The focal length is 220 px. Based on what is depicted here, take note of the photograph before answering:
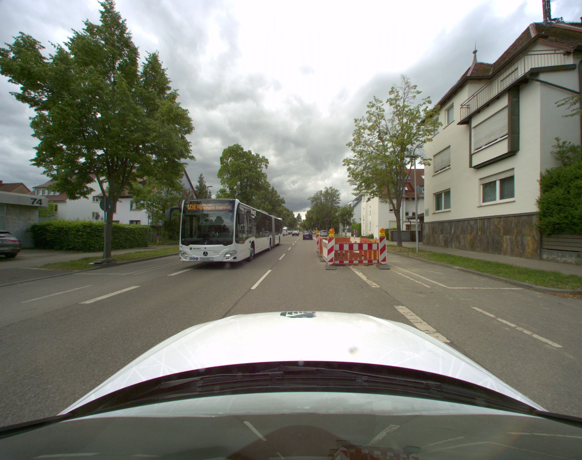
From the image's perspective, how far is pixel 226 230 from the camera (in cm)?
1204

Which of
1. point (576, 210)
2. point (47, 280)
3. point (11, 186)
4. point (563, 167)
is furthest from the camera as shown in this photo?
point (11, 186)

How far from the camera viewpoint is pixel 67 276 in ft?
25.5

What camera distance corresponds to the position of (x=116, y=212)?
32664 millimetres

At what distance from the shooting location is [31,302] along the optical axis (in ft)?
16.4

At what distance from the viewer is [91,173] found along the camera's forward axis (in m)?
11.3

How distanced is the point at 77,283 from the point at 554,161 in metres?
18.8

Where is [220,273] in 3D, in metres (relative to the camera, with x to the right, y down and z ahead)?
(-2.78, 1.67, 8.15)

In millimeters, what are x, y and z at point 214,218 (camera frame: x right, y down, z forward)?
(-3666, -474, 9870)

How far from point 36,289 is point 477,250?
63.5 feet

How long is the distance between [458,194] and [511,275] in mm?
10103

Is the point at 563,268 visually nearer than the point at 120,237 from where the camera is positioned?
Yes

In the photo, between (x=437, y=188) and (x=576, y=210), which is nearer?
(x=576, y=210)

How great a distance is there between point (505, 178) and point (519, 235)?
542 centimetres

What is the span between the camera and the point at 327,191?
69.7 m

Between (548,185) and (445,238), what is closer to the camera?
(548,185)

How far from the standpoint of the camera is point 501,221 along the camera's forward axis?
445 inches

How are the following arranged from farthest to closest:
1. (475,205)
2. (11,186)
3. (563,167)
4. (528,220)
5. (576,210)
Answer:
(11,186) → (475,205) → (528,220) → (563,167) → (576,210)

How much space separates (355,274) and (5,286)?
10.7m

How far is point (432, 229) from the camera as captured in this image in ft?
58.3

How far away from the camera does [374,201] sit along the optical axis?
3644cm

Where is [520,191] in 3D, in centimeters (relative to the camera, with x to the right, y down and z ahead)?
(1077, -173, 1040)

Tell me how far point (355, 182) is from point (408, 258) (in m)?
7.20
